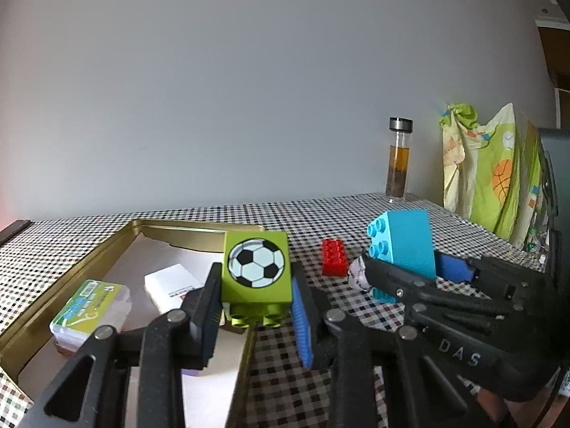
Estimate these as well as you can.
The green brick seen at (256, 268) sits 10.9 cm from the camera.
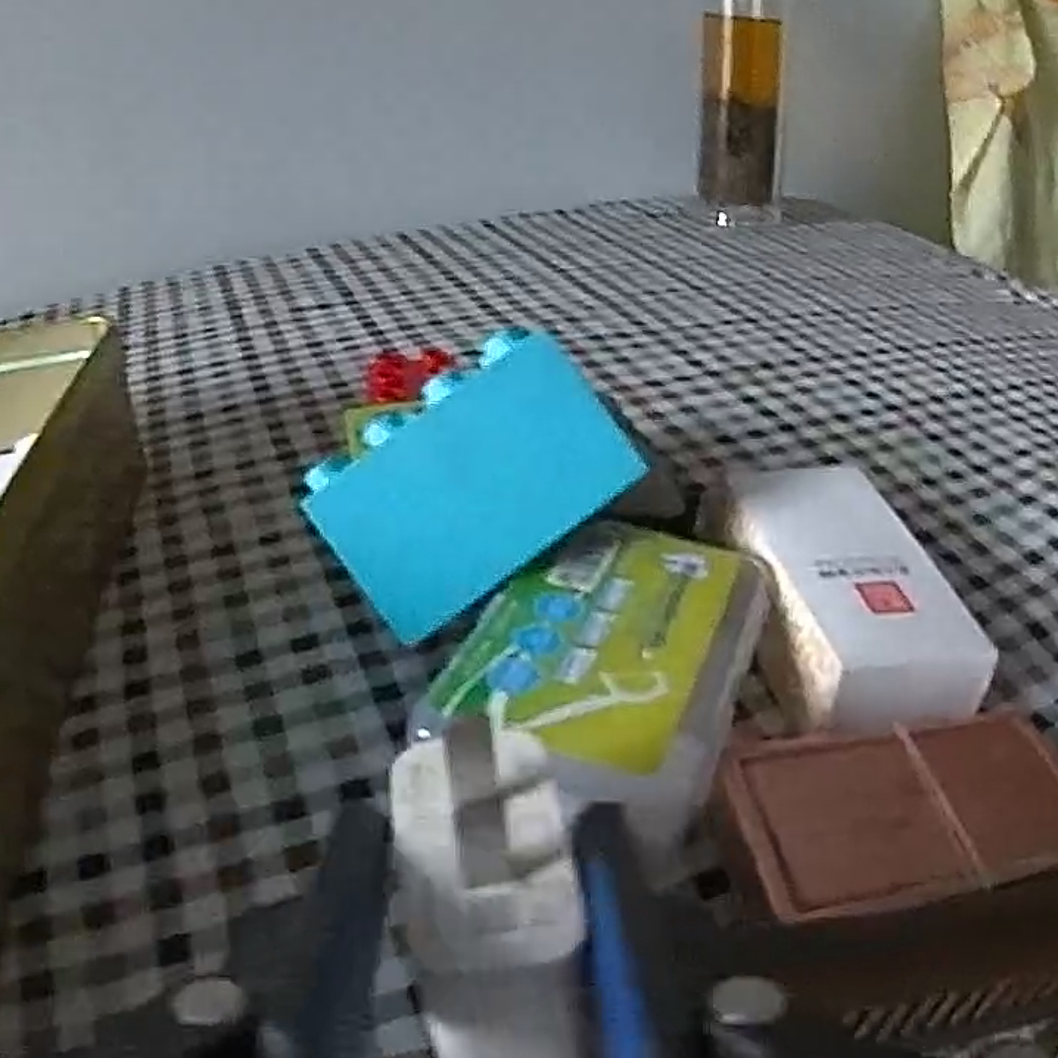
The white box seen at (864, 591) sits 18.0 cm from the camera.
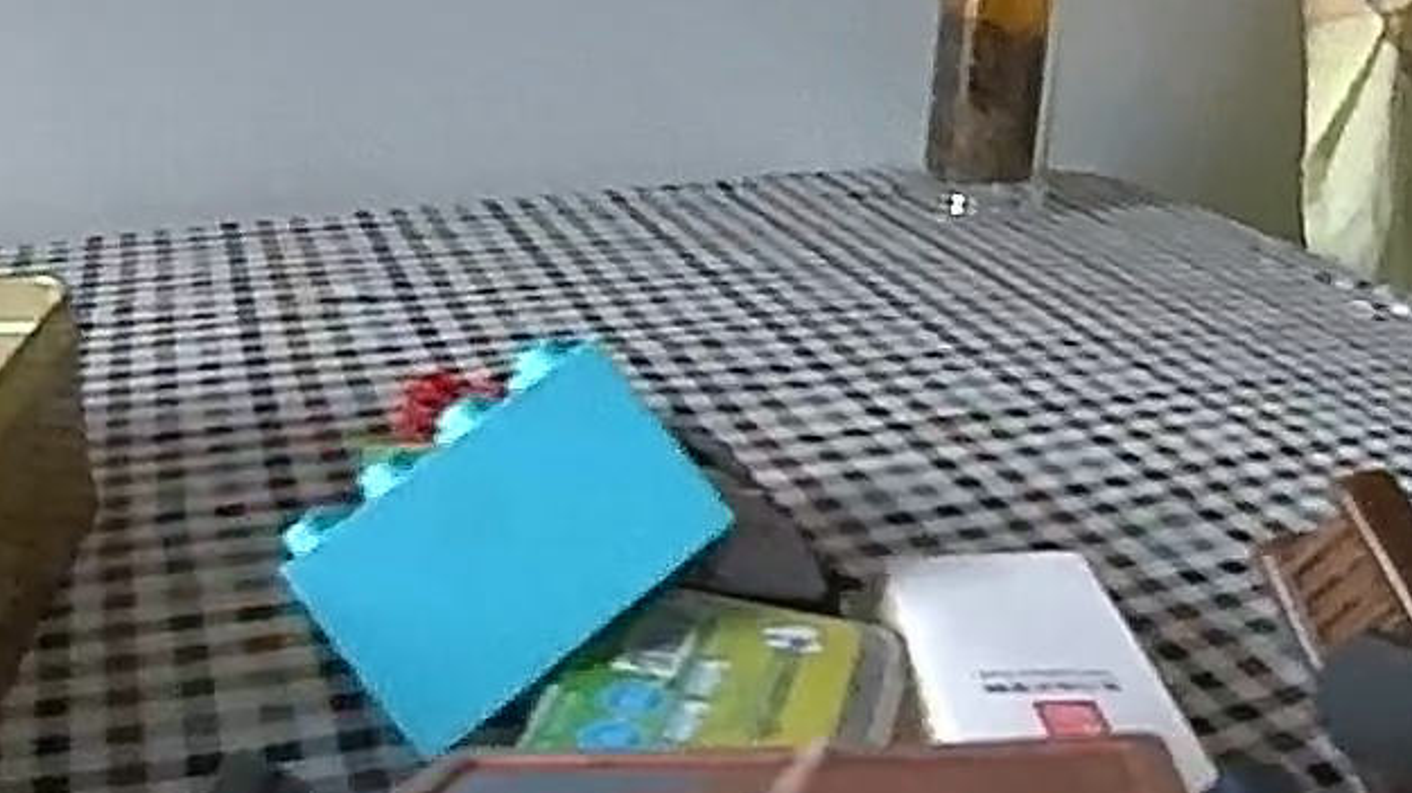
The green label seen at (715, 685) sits 21.1 cm from the camera.
